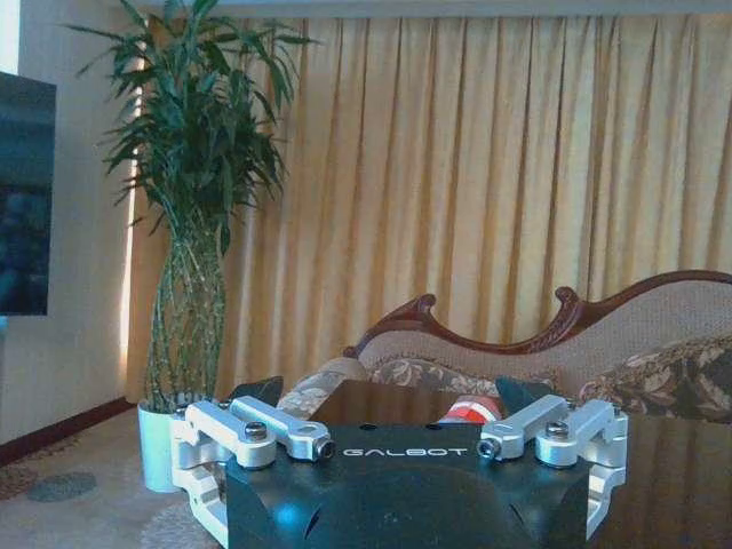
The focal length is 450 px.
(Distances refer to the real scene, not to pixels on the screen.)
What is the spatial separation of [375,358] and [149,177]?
1.200 meters

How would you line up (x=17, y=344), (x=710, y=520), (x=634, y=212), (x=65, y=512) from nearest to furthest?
(x=710, y=520) < (x=65, y=512) < (x=17, y=344) < (x=634, y=212)

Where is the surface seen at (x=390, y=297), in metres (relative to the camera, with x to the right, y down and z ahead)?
(0.120, 0.098, 2.481)

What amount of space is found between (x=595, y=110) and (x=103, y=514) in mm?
2840

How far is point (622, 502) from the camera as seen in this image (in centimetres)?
42.8

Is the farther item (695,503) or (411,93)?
(411,93)

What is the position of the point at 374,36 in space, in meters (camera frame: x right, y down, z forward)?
(0.032, -1.337, 2.452)

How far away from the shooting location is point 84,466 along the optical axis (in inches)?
79.46

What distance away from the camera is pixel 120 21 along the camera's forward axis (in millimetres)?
2448

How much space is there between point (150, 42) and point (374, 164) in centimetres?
118.0

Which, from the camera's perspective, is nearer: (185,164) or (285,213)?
(185,164)

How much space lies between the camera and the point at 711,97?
2225 millimetres

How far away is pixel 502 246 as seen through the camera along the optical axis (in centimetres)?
235.7

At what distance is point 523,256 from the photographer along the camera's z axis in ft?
7.673

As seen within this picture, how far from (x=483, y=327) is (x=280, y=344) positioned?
1.128 meters

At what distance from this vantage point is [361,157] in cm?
248.1

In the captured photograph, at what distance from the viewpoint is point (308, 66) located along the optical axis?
2509 millimetres

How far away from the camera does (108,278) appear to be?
252.3 centimetres

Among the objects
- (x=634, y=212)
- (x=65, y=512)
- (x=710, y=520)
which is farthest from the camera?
(x=634, y=212)

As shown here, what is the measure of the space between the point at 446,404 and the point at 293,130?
217.9 centimetres

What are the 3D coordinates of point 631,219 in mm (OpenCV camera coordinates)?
(1359, -315, 2312)

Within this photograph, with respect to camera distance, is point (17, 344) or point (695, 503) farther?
point (17, 344)

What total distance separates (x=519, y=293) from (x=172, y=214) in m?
1.713
